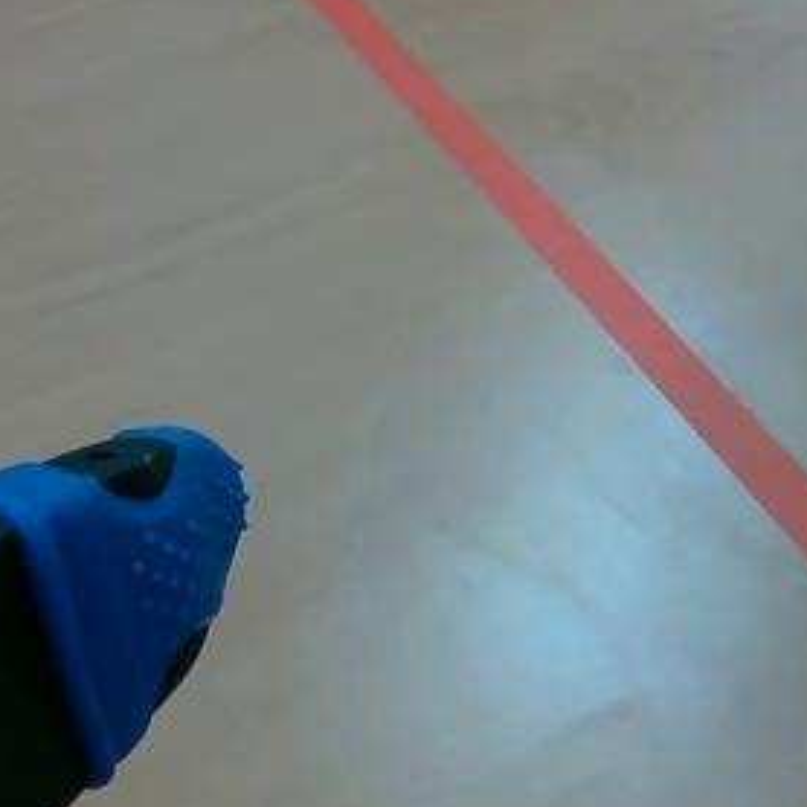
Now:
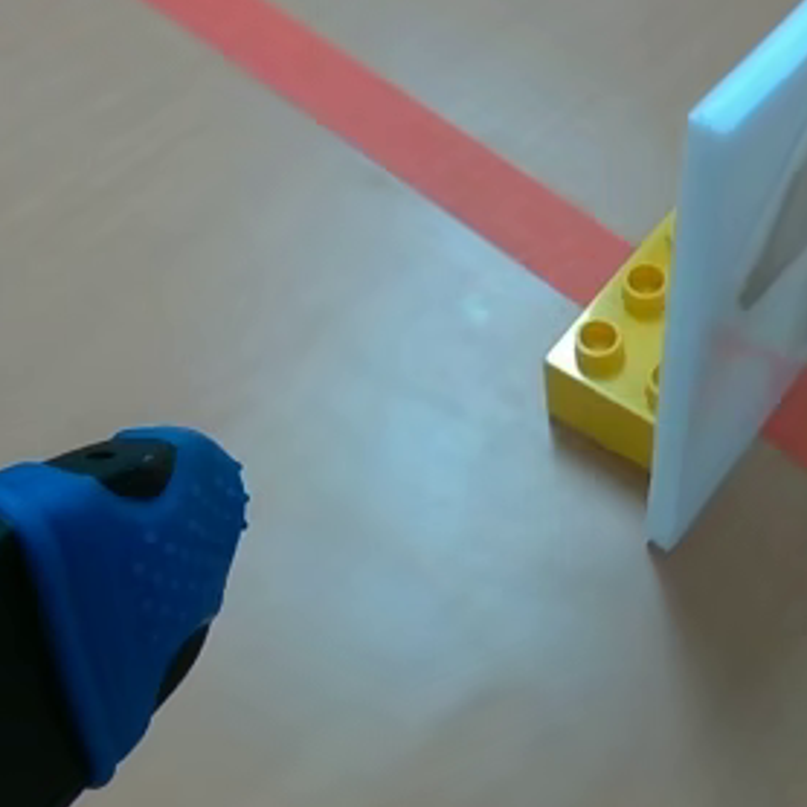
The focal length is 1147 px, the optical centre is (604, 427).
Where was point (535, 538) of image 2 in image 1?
[676, 621]
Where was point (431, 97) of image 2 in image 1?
[675, 319]
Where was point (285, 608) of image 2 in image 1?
[511, 624]
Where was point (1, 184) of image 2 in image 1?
[390, 315]
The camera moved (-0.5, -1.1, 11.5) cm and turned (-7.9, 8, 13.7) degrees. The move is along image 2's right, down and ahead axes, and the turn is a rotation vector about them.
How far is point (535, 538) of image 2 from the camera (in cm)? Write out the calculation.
Match in image 1: (676, 621)
Lens distortion: small
Corrected for the turn = (676, 621) rotated by (7.9, -8, -13.7) degrees = (542, 459)
Parallax in y = 459 - 538 = -79 px
Pixels from centre = 459 - 427 = 32 px
Depth = (focal length × move down - pixels from centre × move ahead) / parallax = (1147 × (-1.1) - 32 × 11.5) / (-79) = (-1261.7 - 368) / (-79) = -1629.7 / (-79) = 20.6 cm
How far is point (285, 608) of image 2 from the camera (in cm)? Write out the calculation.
Match in image 1: (511, 624)
Lens distortion: small
Corrected for the turn = (511, 624) rotated by (7.9, -8, -13.7) degrees = (382, 503)
Parallax in y = 503 - 608 = -105 px
Pixels from centre = 503 - 427 = 76 px
Depth = (focal length × move down - pixels from centre × move ahead) / parallax = (1147 × (-1.1) - 76 × 11.5) / (-105) = (-1261.7 - 874) / (-105) = -2135.7 / (-105) = 20.3 cm
